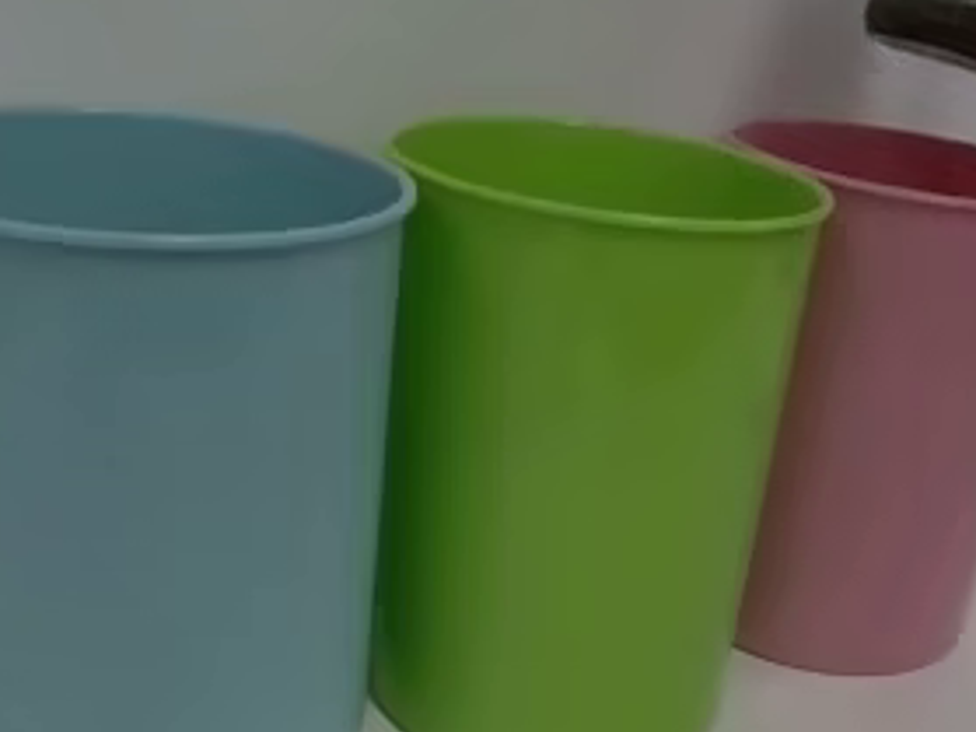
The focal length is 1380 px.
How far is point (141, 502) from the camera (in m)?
0.364
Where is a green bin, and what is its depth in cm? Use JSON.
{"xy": [589, 387], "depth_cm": 43.8}
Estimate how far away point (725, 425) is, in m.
0.464
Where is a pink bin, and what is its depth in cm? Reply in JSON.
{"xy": [932, 299], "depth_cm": 52.7}
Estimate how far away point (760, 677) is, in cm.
59.4
